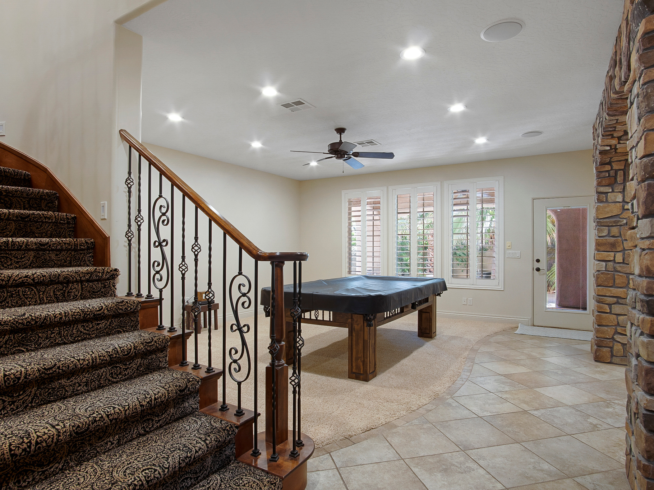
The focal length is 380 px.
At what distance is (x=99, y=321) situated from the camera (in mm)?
2070

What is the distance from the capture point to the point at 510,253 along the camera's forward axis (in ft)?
20.2

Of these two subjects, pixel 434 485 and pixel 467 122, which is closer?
pixel 434 485

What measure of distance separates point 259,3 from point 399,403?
293 centimetres

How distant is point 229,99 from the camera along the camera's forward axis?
3650 mm

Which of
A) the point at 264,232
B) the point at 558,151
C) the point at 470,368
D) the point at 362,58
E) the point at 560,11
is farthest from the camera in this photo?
the point at 264,232

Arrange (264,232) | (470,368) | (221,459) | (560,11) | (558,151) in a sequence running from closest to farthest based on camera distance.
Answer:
(221,459), (560,11), (470,368), (558,151), (264,232)

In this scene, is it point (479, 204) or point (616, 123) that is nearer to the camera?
point (616, 123)

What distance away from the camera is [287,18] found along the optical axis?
94.1 inches

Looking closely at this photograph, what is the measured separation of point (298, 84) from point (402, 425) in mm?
2828

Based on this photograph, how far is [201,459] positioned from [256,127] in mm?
3658

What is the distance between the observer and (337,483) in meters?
1.97

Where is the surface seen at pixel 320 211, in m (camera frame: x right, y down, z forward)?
(-0.14, -0.68, 7.85)

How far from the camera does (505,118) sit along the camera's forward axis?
422 centimetres

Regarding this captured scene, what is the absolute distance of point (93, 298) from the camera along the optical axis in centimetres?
229

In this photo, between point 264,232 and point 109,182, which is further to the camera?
point 264,232

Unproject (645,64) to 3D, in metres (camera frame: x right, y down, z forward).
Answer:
(1.31, -0.75, 1.61)

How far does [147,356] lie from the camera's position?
2.02 m

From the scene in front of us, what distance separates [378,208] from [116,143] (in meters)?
5.25

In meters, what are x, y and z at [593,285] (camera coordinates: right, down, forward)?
(3.76, 0.58, 5.49)

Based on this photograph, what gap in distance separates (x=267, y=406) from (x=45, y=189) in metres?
2.38

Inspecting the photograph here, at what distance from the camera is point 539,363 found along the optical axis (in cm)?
407

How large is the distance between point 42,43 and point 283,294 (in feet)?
9.61
